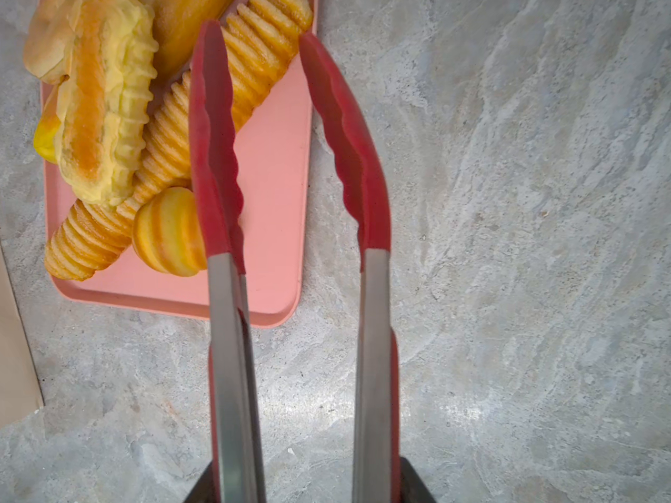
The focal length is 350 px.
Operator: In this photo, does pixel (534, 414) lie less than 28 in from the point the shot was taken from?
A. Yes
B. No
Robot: A. Yes
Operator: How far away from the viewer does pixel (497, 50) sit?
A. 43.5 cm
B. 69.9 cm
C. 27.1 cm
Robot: C. 27.1 cm
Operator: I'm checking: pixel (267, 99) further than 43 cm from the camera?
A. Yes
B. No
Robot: B. No
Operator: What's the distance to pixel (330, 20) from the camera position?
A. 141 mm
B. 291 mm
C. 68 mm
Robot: B. 291 mm
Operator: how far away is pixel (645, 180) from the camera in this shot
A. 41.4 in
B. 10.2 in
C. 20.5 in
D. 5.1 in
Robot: B. 10.2 in
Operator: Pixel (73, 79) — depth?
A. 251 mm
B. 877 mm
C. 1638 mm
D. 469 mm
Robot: A. 251 mm
